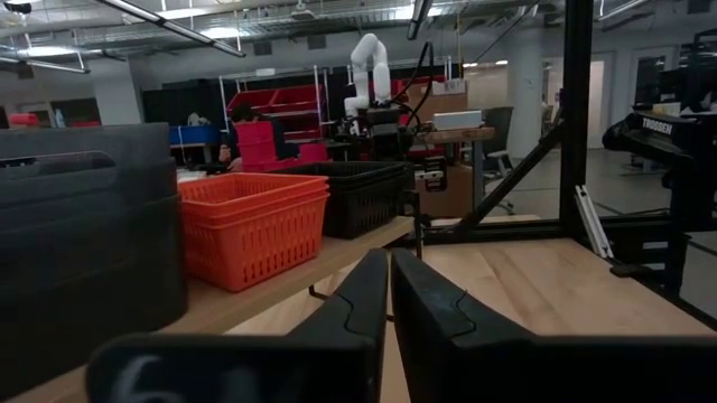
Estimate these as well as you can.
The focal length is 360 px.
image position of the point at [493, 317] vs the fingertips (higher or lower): Lower.
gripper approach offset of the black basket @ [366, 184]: 25 cm.
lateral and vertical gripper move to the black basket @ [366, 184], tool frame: Left: 1 cm, then down: 5 cm.
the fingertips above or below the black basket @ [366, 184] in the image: Below.
